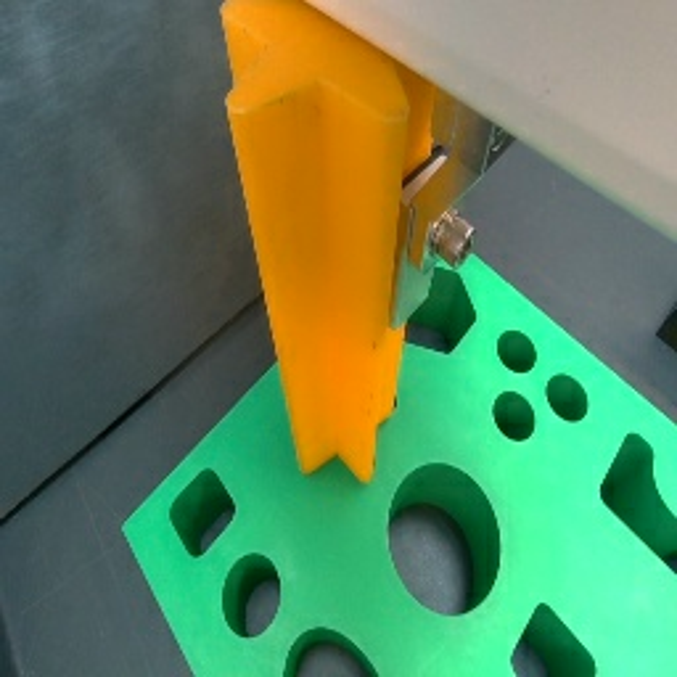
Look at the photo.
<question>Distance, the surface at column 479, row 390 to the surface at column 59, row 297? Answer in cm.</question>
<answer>25.4 centimetres</answer>
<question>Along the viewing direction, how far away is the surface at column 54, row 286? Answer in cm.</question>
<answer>25.2 centimetres</answer>
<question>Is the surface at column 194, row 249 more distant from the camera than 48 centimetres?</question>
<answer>No</answer>
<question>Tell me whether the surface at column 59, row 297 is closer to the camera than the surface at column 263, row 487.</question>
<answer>No</answer>
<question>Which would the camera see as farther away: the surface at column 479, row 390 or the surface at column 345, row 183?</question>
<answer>The surface at column 479, row 390</answer>
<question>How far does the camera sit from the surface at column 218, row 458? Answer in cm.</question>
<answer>21.5 centimetres</answer>
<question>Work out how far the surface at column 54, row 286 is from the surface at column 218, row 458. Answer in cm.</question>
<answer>13.7 centimetres</answer>
